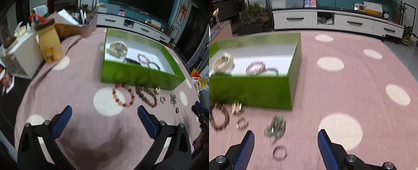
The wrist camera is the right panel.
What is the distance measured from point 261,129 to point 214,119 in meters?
0.103

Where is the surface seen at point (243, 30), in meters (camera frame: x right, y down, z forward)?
(-0.922, -0.784, 1.582)

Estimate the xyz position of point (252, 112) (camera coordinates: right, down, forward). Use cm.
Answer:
(-10.9, 4.9, 22.5)

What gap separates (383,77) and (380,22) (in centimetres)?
186.9

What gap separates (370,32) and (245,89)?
207.2 cm

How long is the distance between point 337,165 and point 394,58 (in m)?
0.499

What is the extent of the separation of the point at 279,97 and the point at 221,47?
31.4cm

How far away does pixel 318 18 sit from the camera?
1.771 m

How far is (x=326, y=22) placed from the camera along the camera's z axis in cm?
181.0

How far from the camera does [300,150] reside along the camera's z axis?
177mm

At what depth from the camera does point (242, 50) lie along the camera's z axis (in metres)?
0.367

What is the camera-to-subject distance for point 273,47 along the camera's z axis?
0.368 meters

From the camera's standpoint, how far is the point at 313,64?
361mm

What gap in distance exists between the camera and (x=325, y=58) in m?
0.386

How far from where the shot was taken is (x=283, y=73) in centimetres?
32.0

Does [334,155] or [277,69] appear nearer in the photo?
[334,155]

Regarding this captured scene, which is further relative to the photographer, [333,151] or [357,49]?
[357,49]

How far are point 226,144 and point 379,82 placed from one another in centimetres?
35.6

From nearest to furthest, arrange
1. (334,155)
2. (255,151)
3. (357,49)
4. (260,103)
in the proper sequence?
1. (334,155)
2. (255,151)
3. (260,103)
4. (357,49)

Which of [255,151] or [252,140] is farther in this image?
[255,151]

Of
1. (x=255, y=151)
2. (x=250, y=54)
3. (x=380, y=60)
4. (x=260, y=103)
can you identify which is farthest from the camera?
(x=380, y=60)

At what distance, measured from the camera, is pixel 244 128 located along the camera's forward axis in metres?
0.195

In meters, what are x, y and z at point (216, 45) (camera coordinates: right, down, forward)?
(-0.302, -0.140, 0.343)
